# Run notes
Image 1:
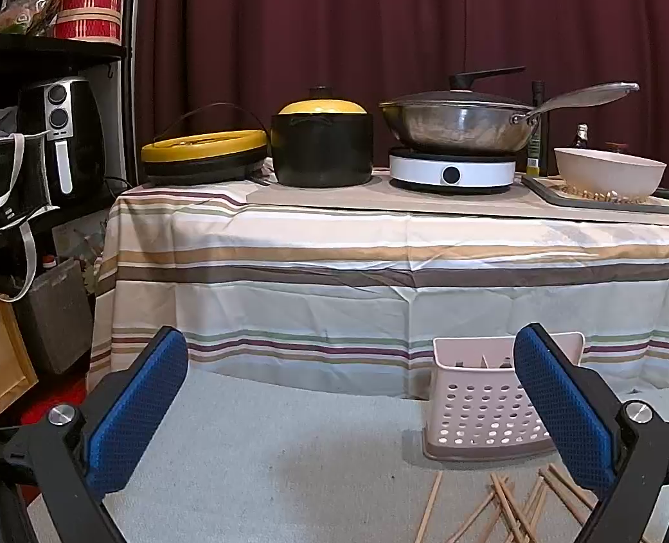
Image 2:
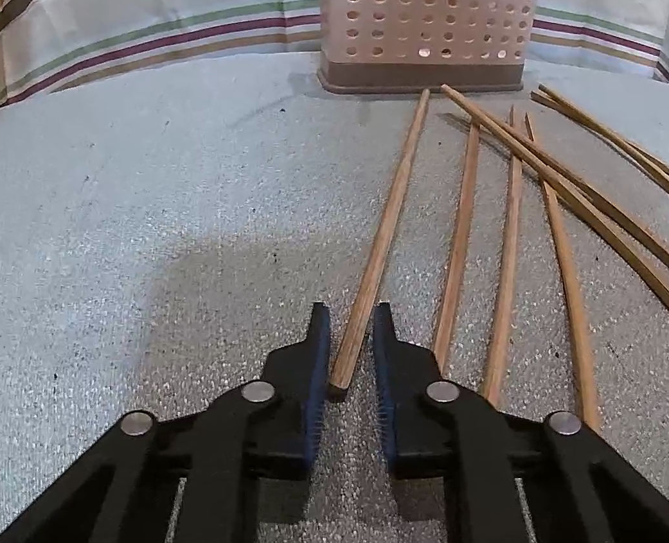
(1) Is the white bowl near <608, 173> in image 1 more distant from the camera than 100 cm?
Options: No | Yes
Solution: No
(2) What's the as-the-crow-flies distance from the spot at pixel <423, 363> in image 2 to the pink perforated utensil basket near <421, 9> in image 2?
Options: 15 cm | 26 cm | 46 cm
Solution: 26 cm
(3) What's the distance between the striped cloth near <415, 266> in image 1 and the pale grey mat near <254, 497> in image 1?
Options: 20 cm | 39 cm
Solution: 39 cm
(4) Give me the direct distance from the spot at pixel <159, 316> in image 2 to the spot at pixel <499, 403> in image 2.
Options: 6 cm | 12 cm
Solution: 12 cm
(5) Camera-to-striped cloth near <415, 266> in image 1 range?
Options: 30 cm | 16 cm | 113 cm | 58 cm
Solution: 58 cm
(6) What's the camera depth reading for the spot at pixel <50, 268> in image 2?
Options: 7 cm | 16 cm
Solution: 16 cm
